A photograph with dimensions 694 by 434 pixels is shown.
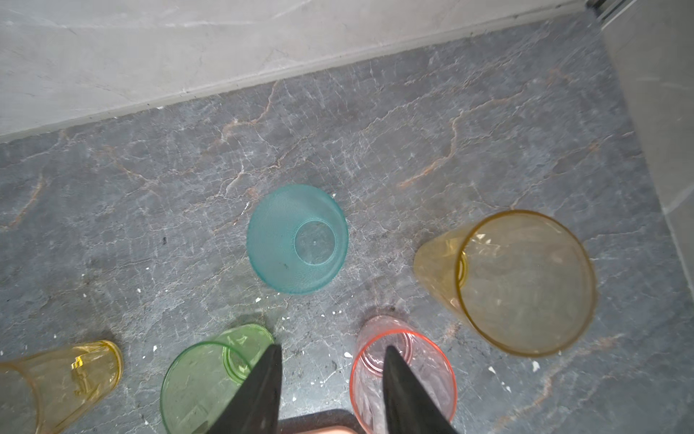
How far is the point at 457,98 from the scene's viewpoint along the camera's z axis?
1.019 ft

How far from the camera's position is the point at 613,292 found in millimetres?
274

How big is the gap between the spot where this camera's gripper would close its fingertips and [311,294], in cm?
20.4

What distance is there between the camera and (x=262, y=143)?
1.046ft

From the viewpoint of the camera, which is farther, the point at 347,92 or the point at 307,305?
the point at 347,92

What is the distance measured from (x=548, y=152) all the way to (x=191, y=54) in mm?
449

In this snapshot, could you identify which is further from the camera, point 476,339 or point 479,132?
point 479,132

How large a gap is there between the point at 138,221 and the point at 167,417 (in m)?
0.221

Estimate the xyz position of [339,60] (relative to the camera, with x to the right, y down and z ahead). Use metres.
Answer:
(0.012, -0.198, 0.328)

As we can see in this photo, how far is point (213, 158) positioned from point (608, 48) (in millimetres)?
523

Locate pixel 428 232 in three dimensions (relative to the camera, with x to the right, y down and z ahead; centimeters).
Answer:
(11.7, 1.8, 29.3)

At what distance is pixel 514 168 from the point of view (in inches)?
11.66

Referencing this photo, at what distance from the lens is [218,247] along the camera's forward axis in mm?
306

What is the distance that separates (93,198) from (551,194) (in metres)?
0.581

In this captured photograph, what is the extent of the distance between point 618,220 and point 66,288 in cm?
68.1

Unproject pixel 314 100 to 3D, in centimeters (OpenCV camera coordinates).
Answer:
(-2.2, -14.5, 32.2)

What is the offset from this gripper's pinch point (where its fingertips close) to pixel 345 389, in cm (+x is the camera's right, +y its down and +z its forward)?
(1.7, 13.6, 18.5)

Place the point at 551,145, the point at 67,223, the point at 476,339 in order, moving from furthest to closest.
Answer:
the point at 67,223
the point at 551,145
the point at 476,339

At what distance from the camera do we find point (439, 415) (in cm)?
6.1

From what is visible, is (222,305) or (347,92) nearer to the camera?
(222,305)

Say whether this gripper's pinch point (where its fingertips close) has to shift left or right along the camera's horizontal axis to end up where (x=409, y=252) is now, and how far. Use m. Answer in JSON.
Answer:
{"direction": "right", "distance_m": 0.095}

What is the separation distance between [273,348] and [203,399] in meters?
0.217

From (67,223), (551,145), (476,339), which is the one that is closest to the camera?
(476,339)

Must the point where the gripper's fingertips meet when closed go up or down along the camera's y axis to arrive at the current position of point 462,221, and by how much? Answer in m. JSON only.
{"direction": "up", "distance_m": 0.044}

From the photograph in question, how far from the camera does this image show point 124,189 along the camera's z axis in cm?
32.2

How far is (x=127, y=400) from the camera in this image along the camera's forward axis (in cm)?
29.2

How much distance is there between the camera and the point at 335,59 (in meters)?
0.328
